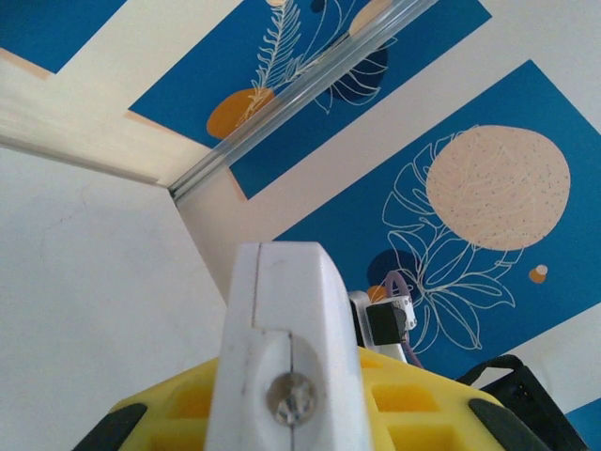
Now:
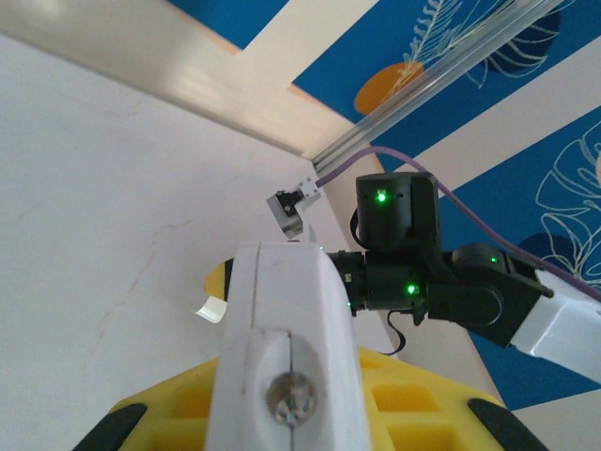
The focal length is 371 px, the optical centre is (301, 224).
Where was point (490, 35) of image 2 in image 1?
[332, 64]
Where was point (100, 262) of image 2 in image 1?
out of view
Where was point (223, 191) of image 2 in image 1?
[41, 240]
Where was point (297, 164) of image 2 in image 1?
[151, 193]
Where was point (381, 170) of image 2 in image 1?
[242, 195]
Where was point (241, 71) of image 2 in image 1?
[60, 97]
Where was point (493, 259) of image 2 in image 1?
hidden
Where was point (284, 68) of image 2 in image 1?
[114, 93]
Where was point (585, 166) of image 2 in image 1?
[418, 187]
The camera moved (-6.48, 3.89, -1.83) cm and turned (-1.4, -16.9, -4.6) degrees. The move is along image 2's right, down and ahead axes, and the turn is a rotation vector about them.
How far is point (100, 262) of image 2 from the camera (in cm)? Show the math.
Match in image 1: out of view, so can't triangulate
Depth ≈ 36.4 cm
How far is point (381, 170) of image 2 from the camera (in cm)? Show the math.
Match in image 1: (242, 195)
Lens distortion: small
Corrected for the turn = (242, 195) rotated by (1.4, 16.9, 4.6) degrees = (355, 186)
Parallax in x = 355 - 381 = -26 px
Pixels from centre = 355 - 301 = 54 px
Depth = (focal length · move right - pixels from centre · move ahead) / parallax = (371 · (-6.48) - 54 · (-1.83)) / (-26) = (-2404.08 - (-98.82)) / (-26) = -2305.26 / (-26) = 88.7 cm
